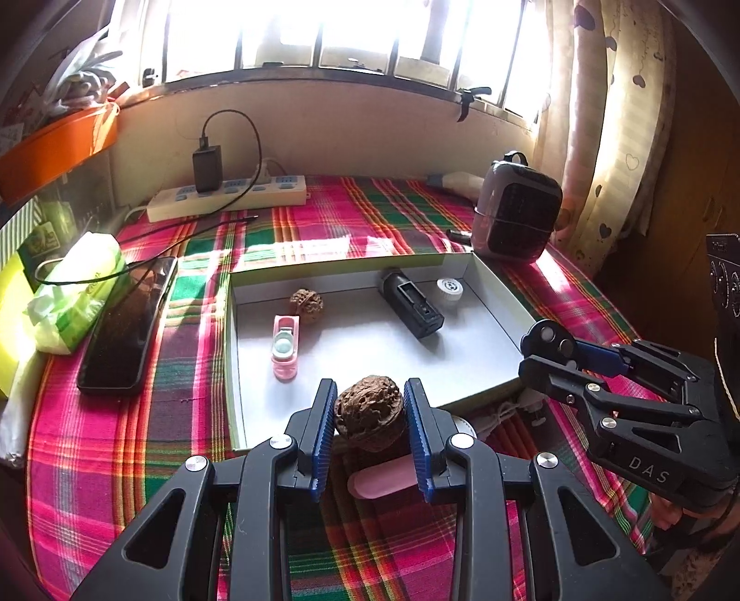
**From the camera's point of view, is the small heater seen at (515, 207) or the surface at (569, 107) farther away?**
surface at (569, 107)

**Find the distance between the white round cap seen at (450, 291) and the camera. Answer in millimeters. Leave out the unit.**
254

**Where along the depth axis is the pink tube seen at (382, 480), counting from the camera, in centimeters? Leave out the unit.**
12.9

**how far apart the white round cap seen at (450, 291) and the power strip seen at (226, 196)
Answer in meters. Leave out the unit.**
0.325

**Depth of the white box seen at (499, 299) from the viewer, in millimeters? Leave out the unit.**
255

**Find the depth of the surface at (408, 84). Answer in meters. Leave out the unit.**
0.401

